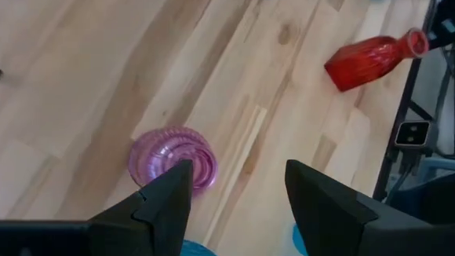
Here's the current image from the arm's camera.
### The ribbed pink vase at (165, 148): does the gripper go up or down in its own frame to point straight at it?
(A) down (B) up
A

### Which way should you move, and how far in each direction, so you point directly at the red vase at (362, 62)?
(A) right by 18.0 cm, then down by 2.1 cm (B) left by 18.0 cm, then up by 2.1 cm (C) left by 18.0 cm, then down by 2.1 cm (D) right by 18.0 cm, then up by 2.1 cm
D

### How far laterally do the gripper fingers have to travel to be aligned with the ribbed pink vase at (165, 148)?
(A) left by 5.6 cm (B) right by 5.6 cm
A

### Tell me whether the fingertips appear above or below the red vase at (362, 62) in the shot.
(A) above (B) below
B

